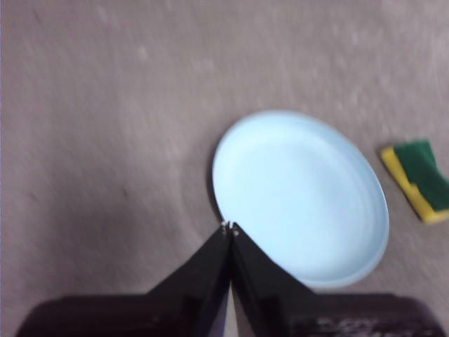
Where should a robot be, left or right of the light blue plate at pixel [293, 182], to pull it away from the side edge of the picture it's nearest?
Answer: Left
If the sponge at pixel [410, 163] were slid sideways to the farther side edge of the photo, which edge would it reach, left or right?
Answer: Left
Is the horizontal gap from the light blue plate at pixel [293, 182] to the right edge bigger than half the image width?
Answer: No
